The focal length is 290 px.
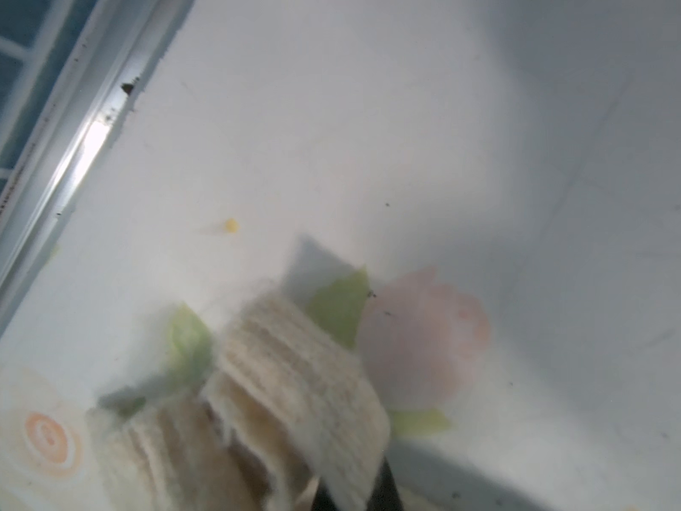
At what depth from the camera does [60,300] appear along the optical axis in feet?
0.384

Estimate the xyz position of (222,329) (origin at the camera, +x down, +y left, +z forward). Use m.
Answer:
(0.025, 0.042, 0.103)

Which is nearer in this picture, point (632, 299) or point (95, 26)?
point (632, 299)

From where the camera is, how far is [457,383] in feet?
0.290

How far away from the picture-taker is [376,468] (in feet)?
0.230

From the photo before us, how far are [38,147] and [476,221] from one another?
154 millimetres

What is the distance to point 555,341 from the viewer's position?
0.081 meters

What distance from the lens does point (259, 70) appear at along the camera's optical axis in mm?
89

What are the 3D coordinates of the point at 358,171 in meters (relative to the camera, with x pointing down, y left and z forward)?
(-0.023, -0.005, 0.087)

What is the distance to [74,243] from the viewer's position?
4.41 inches

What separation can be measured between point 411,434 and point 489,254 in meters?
0.062

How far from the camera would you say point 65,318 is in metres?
0.118

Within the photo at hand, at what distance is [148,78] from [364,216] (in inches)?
3.17

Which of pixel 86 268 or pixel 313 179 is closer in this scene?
pixel 313 179

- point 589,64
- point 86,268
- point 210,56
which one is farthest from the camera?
point 86,268

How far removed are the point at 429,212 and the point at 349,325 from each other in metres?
0.042

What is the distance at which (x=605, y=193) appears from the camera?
2.91 inches

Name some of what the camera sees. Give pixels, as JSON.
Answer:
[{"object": "scarf", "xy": [299, 376]}]
